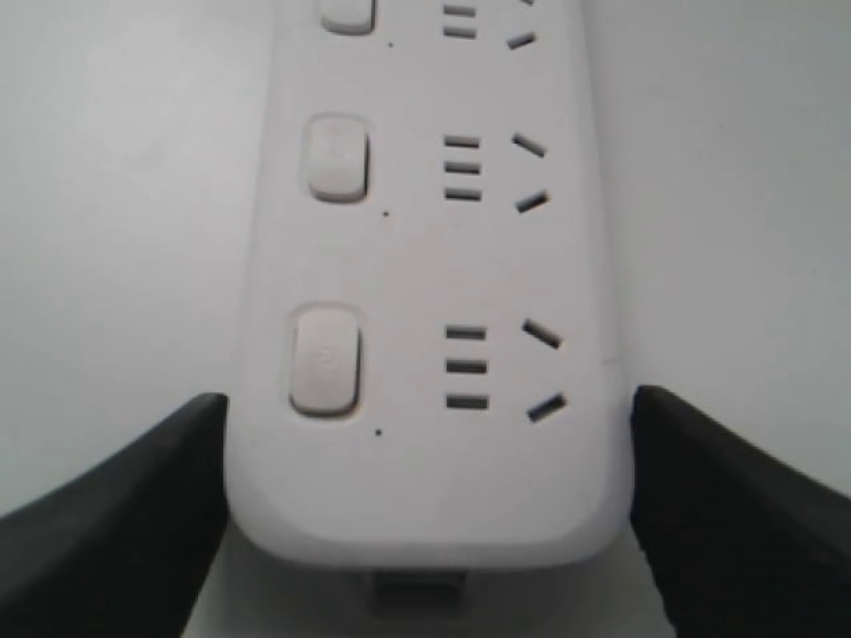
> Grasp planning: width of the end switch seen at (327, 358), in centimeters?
1.1
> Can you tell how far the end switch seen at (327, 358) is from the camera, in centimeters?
11.0
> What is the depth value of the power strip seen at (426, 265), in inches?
4.7
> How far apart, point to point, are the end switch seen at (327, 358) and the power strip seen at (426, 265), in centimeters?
2.5
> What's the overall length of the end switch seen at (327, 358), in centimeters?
1.8
